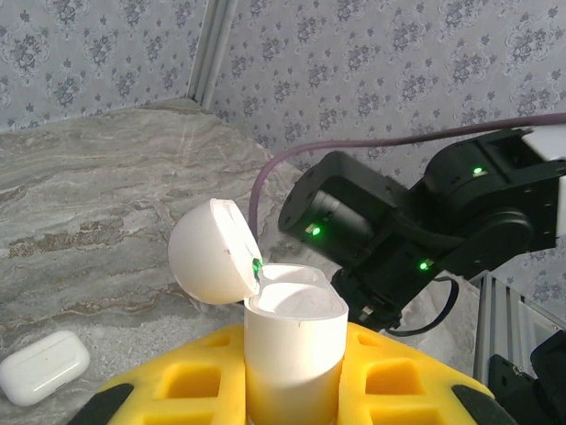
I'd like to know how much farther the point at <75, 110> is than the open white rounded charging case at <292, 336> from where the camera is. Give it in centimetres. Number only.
54.0
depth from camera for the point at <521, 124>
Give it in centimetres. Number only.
24.9
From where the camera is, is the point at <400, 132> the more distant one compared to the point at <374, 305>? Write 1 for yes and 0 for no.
1
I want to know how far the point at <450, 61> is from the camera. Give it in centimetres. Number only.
59.4
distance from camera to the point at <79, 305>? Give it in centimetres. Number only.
35.4
